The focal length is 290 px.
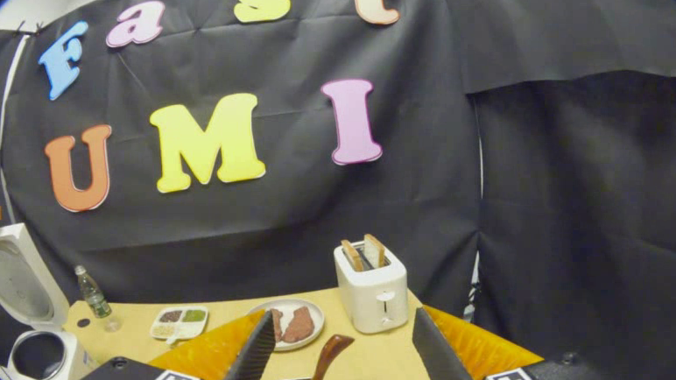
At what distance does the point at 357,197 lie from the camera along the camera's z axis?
0.95m

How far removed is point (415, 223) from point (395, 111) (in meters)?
0.46

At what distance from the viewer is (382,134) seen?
3.121 feet

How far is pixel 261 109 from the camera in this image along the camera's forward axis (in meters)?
0.87

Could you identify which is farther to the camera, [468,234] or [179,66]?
[468,234]

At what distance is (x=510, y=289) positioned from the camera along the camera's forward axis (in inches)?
32.59

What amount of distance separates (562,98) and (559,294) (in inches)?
26.02

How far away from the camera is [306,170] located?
0.90m

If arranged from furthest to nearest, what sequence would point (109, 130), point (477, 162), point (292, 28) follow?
1. point (477, 162)
2. point (292, 28)
3. point (109, 130)

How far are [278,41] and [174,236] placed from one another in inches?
32.76

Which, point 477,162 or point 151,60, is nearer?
point 151,60

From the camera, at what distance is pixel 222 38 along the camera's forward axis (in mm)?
788

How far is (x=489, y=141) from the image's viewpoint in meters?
0.94

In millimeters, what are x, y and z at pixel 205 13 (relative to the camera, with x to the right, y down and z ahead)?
(-479, -740, 746)

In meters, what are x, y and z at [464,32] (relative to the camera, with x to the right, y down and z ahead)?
(0.517, -0.745, 0.905)

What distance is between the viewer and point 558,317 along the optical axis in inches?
23.21

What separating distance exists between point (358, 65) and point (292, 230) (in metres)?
0.69

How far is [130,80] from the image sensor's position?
705 millimetres

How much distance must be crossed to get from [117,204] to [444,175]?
1.17m

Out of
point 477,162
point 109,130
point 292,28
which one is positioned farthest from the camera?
point 477,162

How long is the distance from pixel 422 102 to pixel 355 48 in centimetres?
33.4

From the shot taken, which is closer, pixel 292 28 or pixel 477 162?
pixel 292 28

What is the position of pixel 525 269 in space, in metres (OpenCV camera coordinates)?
(0.641, 0.296, 0.768)
